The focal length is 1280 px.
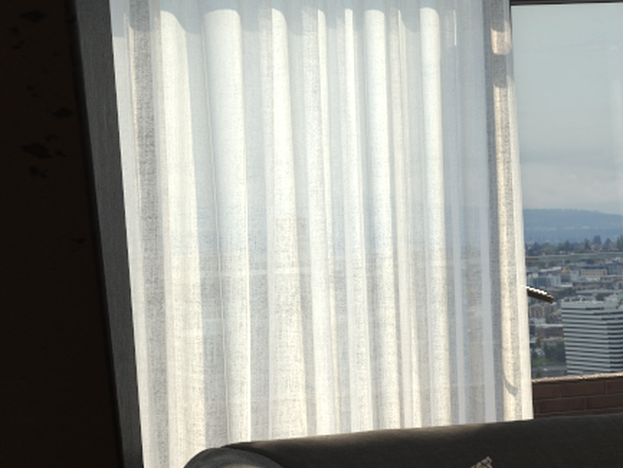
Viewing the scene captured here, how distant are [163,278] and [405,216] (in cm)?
77

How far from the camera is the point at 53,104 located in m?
0.37

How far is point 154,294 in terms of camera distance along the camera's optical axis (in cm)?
395

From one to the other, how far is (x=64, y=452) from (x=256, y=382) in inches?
135

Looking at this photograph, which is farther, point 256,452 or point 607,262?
point 607,262

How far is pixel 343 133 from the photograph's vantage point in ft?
13.2

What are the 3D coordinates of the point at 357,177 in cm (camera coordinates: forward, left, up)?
(414, -15, 18)

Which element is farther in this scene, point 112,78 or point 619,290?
point 619,290

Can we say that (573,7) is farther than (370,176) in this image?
Yes

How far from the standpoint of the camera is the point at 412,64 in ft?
13.2

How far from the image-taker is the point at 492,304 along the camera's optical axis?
4.20 metres

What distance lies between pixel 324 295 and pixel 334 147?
1.53 ft

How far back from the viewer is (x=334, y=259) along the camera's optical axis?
403 cm

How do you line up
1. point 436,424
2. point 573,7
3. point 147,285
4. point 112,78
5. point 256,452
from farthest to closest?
point 573,7 → point 436,424 → point 147,285 → point 256,452 → point 112,78

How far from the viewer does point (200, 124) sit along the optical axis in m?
3.93

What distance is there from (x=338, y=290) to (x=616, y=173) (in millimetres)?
1212

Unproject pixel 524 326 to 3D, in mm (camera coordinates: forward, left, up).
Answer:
(4069, -686, -297)

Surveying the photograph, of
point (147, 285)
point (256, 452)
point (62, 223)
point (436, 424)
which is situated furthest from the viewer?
point (436, 424)

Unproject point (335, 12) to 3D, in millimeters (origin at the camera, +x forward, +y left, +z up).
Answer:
(4002, -78, 691)

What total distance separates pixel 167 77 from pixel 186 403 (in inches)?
40.0

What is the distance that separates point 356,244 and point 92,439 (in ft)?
11.8

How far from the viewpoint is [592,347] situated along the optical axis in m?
4.57

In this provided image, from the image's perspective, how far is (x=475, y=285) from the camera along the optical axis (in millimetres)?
4061
